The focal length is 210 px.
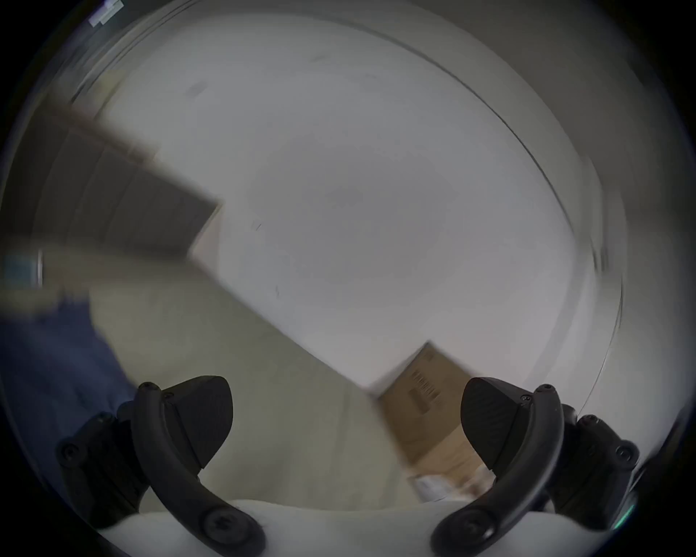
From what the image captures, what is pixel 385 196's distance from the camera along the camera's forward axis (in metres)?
1.145

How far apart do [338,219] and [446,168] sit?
862mm

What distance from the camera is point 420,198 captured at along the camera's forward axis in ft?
3.872

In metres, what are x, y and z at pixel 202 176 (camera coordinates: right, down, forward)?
(-0.895, -0.632, 0.952)

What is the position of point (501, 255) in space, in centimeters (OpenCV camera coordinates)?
(117.1, -18.7, 129.6)

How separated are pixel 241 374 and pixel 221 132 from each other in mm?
1395

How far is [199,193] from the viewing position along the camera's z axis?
763 mm

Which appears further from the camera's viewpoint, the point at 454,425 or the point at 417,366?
the point at 417,366

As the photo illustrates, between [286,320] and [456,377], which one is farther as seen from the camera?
[286,320]

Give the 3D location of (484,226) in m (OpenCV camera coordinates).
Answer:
(0.988, -0.386, 1.262)

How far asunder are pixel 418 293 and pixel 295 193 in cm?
93.2

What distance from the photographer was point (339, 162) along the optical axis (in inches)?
42.82

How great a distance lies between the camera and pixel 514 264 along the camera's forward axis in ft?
4.334

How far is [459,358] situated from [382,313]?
2.411 feet

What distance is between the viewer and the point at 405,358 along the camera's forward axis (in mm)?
1235

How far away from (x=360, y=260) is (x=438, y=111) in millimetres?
1382

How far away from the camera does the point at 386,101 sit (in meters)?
1.098

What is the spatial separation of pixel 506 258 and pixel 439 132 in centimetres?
109.1

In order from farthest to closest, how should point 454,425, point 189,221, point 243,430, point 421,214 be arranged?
point 421,214 > point 189,221 > point 454,425 > point 243,430

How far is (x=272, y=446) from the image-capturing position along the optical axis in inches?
14.56

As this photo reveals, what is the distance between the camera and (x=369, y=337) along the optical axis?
1186 millimetres

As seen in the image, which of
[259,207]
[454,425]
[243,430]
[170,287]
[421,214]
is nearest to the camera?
[243,430]

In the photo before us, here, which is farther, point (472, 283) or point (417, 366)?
point (472, 283)
